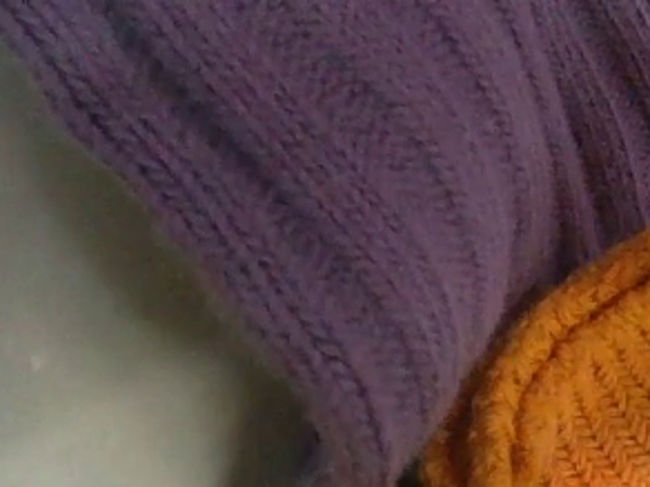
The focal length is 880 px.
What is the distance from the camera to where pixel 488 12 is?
8.9cm

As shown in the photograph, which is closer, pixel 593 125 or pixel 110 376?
pixel 110 376

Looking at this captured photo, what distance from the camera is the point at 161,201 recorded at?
0.225 ft

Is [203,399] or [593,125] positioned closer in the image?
[203,399]

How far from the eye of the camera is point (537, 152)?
0.093 meters

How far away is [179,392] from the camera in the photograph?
0.082 meters

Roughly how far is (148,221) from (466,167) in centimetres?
2.9

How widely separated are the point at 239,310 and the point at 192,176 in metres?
0.011

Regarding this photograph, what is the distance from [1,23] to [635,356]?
6.5cm

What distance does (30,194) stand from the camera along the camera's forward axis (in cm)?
7.3

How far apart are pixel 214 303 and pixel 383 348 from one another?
1.8 cm

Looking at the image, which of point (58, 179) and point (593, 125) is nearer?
point (58, 179)

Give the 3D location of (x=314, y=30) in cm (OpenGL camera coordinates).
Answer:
(-0.1, 1.8, -7.5)

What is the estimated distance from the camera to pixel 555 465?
8.9cm

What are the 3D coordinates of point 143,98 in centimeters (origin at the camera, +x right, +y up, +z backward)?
(-1.3, 1.1, -6.8)

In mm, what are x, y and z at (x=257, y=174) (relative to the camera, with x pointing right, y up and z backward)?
(-5, 5, -71)

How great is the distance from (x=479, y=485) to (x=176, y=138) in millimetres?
41

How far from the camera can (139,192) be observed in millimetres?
69

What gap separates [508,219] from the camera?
88 millimetres

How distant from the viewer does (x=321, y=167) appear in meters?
0.073

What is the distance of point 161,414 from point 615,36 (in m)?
0.069
